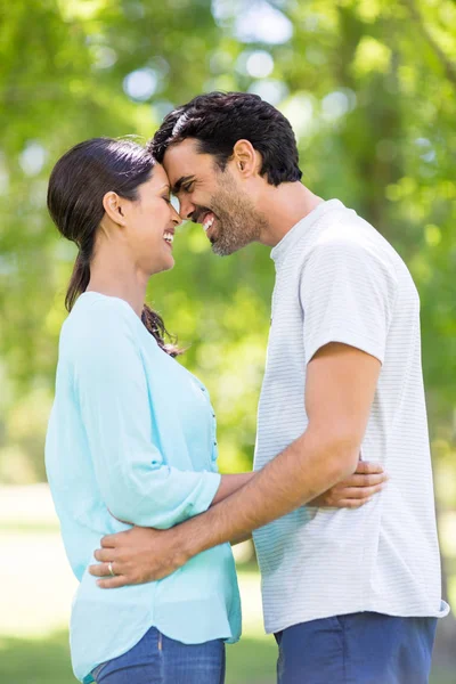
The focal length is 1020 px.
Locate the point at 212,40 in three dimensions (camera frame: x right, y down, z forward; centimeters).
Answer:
(-14, -270, 916)

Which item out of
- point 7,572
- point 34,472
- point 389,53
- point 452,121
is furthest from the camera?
point 34,472

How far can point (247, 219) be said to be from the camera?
9.73 feet

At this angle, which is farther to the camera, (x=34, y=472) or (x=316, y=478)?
(x=34, y=472)

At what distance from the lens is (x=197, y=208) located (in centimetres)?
303

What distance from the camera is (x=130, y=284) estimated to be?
277cm

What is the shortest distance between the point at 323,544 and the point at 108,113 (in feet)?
20.6

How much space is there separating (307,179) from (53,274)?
4276 mm

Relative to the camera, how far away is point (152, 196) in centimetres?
286

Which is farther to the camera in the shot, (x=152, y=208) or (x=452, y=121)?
(x=452, y=121)

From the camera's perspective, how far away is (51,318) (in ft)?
36.0

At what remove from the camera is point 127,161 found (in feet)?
9.26

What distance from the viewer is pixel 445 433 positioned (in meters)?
12.9

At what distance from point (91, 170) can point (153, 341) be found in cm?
52

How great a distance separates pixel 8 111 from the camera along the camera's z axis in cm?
712

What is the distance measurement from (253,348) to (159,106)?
2655mm

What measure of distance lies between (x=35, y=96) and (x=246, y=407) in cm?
445

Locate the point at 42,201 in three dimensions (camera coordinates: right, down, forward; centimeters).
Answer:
(-192, -146, 1058)

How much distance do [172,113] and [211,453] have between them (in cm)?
104

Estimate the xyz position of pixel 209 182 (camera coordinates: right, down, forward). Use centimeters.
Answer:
(-5, -46, 297)

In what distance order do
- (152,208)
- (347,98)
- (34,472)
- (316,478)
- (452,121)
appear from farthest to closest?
(34,472) > (347,98) > (452,121) > (152,208) > (316,478)

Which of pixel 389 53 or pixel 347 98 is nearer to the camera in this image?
pixel 389 53

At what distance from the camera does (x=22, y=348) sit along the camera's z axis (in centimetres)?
1232
